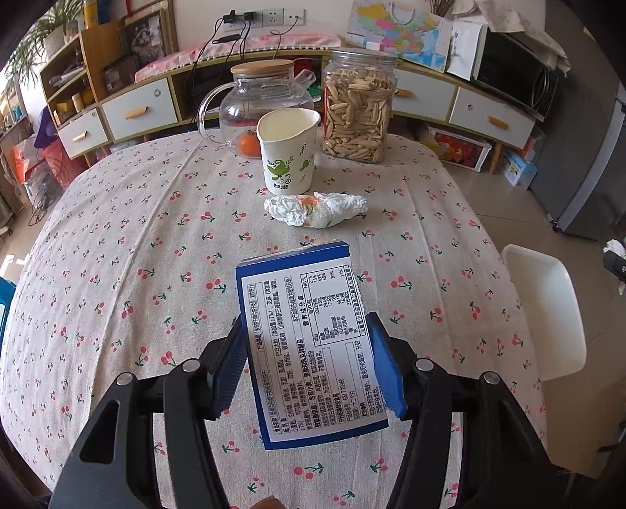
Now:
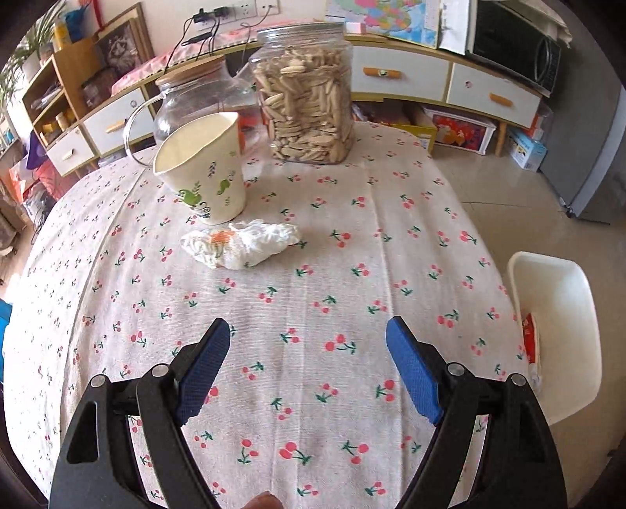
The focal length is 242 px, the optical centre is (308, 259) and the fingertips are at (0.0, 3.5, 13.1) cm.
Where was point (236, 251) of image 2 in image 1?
[323, 211]
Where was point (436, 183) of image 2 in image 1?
[449, 185]
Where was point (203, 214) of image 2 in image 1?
[283, 185]
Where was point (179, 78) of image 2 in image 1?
[256, 72]
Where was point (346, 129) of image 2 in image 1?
[385, 138]
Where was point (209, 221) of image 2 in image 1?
[284, 192]
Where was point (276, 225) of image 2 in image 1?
[355, 196]
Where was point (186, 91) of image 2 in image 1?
[259, 84]
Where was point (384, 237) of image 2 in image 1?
[419, 216]
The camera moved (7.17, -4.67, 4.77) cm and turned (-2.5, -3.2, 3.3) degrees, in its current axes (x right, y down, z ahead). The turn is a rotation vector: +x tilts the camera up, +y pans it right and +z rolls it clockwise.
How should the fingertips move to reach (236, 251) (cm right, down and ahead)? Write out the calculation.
Same point in image 1: (323, 211)
Lens distortion: small
Corrected for the turn = (323, 211) rotated by (2.5, 3.2, -3.3) degrees = (334, 198)
Shift in x = 334 - 236 = 98 px
Pixels from centre = 334 - 308 = 26 px
Depth = (focal length * move right - pixels from centre * move ahead) / shift = (242 * 7.17 - 26 * 4.77) / 98 = (1735.14 - 124.02) / 98 = 1611.12 / 98 = 16.4 cm
Right of the camera = (x - centre x) * depth / focal length = (236 - 308) * 16.4 / 242 = -4.9 cm
Down from the camera = (y - centre y) * depth / focal length = (251 - 259) * 16.4 / 242 = -0.5 cm
Offset = (right, down, depth) - fingertips = (-4.9, -0.5, 16.4) - (0.0, 3.5, 13.1) = (-4.9, -4.0, 3.3) cm
Between the fingers? no
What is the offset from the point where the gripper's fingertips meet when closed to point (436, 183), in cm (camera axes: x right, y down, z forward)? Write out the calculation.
Same point in image 1: (449, 185)
Lens distortion: too large to triangulate
Depth by eye: about 22.8 cm
Right of the camera: about 14.0 cm
Down from the camera: about -8.3 cm
Offset = (right, down, depth) - fingertips = (14.0, -8.3, 22.8) - (0.0, 3.5, 13.1) = (14.0, -11.8, 9.7) cm
Between the fingers? no
